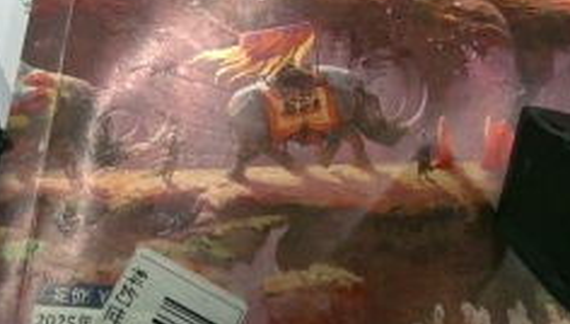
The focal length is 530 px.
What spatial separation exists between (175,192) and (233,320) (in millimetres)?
24

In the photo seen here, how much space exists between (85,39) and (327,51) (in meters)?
0.046

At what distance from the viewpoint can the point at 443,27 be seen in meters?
0.115

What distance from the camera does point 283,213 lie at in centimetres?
9.4

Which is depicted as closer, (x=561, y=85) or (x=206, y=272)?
(x=206, y=272)

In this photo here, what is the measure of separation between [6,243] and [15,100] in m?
0.024

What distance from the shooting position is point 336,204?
9.7 centimetres

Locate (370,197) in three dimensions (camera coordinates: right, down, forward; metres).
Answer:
(0.015, 0.006, 0.099)

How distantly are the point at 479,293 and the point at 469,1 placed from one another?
63 millimetres

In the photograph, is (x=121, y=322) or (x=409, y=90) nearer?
(x=121, y=322)

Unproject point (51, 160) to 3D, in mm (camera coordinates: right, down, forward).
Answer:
(-40, 0, 85)

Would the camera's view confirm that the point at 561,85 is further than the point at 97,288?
Yes

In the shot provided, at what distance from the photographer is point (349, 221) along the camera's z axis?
0.097m

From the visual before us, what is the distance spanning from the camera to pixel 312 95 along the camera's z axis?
0.329 ft

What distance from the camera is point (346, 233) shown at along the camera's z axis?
9.6cm

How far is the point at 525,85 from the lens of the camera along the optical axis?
113 millimetres

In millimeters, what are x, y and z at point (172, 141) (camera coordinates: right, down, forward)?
(-20, -4, 92)

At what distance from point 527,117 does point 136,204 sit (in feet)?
0.229

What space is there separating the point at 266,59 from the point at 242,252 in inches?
1.43

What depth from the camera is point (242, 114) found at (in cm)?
9.6

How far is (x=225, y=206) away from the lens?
0.092m
